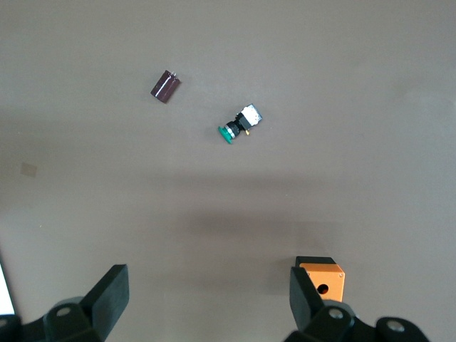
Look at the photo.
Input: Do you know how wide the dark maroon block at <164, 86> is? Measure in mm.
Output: 33
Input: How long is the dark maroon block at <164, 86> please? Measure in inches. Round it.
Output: 2
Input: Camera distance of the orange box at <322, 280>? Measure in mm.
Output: 510
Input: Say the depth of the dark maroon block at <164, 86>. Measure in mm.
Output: 493
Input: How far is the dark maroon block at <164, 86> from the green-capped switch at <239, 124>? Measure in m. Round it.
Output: 0.15
